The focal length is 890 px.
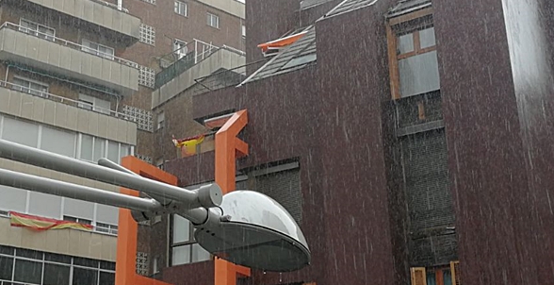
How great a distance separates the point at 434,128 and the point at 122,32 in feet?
67.4

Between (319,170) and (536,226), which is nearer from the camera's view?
(536,226)

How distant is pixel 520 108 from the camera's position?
1584 cm

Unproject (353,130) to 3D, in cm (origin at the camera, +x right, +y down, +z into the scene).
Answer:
(151, -23, 1757)

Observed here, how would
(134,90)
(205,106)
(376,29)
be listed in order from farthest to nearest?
(134,90), (205,106), (376,29)

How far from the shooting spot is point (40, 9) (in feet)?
107

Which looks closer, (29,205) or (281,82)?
(281,82)

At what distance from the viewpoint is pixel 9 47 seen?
100 feet

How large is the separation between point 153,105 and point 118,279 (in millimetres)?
20092

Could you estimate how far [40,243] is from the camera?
2831 cm

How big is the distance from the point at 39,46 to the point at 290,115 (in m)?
14.8

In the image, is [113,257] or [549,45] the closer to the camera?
[549,45]

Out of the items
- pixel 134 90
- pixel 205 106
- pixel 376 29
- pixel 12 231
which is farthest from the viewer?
pixel 134 90

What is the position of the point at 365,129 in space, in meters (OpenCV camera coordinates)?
(1.71, -0.25, 17.43)

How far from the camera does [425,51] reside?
1791 cm

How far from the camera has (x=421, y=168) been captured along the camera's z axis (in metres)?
17.4

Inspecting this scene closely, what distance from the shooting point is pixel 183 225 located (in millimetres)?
21371

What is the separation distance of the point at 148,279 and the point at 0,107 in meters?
11.5

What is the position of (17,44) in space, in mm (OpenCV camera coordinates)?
(-9116, -3423, 30728)

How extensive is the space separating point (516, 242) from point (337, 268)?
138 inches

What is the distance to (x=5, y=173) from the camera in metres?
5.10

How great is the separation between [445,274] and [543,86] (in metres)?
4.57

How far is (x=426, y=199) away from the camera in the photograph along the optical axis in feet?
56.4
